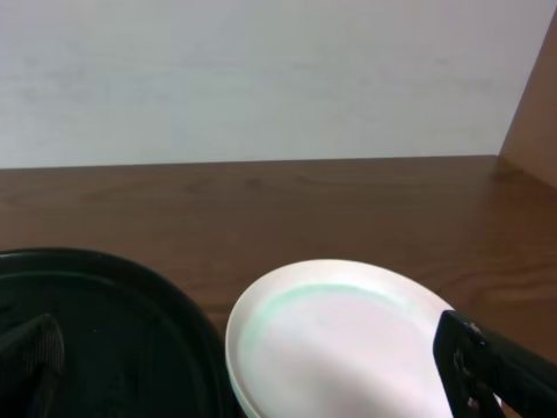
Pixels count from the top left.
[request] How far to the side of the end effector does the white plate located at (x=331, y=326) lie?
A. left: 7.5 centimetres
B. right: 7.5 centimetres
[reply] B.
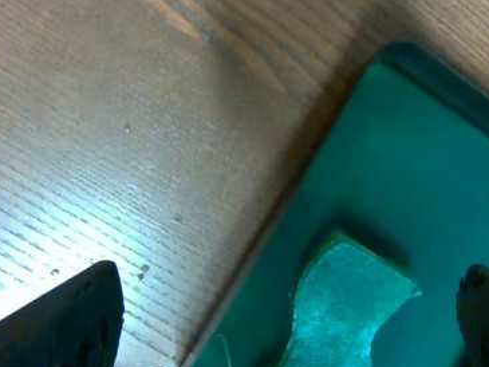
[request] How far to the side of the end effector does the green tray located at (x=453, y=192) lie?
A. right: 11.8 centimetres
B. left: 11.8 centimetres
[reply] A.
